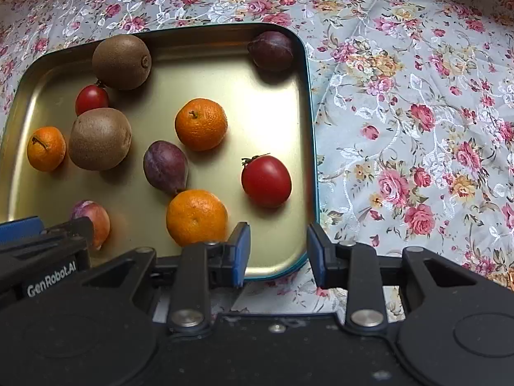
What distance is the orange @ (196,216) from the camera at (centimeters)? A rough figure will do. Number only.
20
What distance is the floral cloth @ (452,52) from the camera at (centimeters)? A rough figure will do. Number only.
29
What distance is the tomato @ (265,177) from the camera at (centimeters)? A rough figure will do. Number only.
21
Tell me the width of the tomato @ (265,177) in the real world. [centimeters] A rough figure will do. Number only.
4
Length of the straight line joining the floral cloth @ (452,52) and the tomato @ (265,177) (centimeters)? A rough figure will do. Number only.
25
